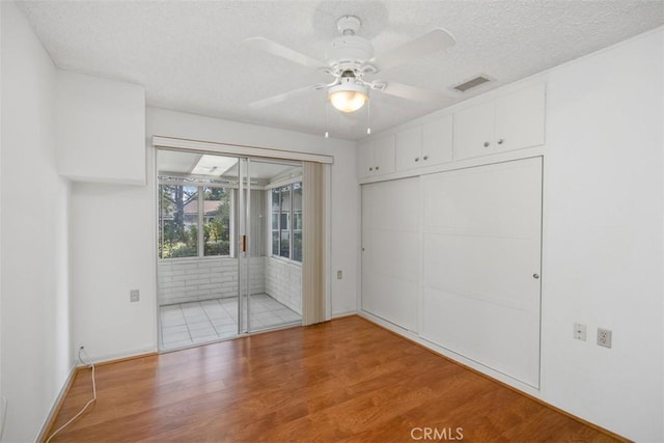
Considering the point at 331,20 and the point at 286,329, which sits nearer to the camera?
the point at 331,20

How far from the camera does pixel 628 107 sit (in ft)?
6.47

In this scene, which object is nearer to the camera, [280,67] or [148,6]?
[148,6]

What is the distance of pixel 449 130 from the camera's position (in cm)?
313

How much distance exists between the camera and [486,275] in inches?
111

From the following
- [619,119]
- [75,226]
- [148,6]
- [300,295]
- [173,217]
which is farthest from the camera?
[300,295]

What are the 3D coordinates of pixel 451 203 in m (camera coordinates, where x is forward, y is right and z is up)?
(3.14, 1.21, 0.18)

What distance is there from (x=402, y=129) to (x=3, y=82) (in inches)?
131

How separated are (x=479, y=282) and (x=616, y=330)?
3.29ft

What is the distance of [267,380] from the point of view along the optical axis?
2.70 metres

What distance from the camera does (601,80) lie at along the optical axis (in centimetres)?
209

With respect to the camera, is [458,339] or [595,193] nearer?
[595,193]

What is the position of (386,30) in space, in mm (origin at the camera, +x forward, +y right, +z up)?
(1832, 322, 1127)

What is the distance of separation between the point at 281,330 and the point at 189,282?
1285 millimetres

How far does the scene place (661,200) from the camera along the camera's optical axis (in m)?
1.84

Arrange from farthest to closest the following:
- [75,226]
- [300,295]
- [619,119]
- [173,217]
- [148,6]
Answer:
[300,295] > [173,217] > [75,226] > [619,119] > [148,6]

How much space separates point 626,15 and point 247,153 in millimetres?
3261

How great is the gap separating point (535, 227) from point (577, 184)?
42 cm

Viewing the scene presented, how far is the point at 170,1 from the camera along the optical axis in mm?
1619

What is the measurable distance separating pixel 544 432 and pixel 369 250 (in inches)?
104

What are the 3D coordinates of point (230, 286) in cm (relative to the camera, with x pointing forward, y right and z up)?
(387, -126, -81)

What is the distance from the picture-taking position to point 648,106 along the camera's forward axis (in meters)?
1.89

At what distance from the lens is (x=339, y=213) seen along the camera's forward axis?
4395mm
